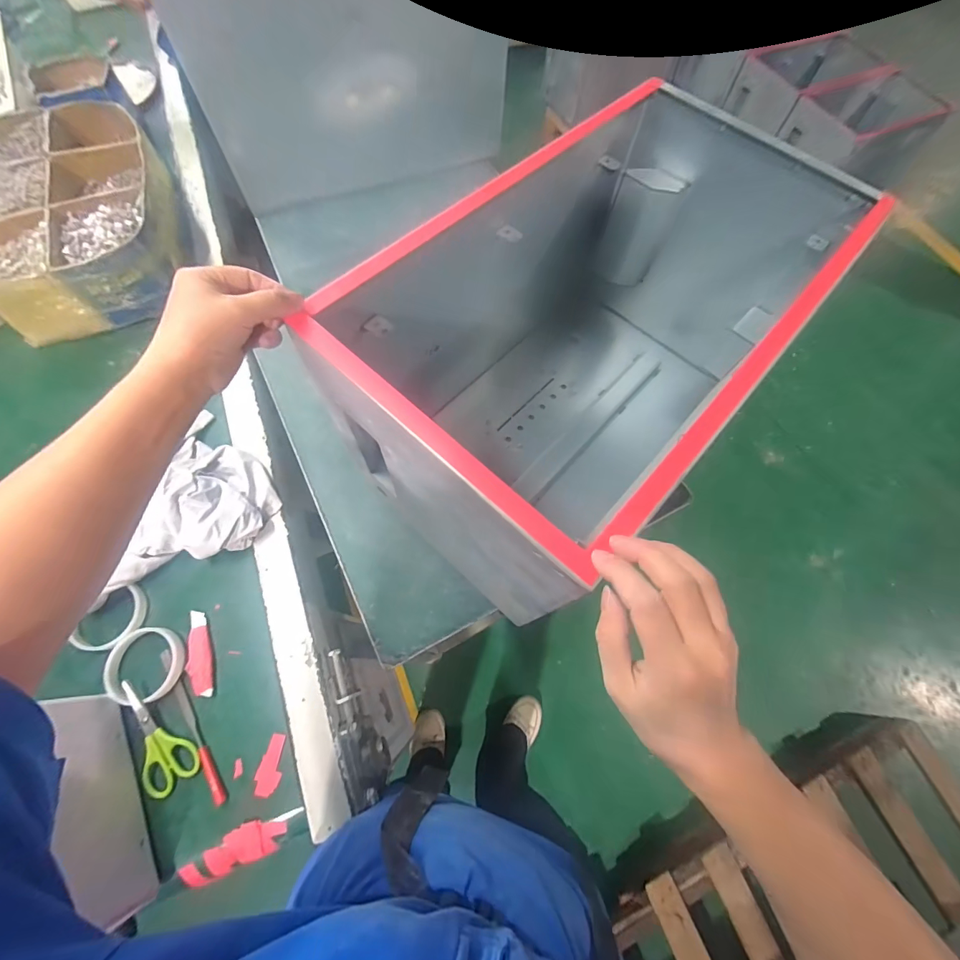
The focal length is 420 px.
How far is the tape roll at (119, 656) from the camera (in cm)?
49.9
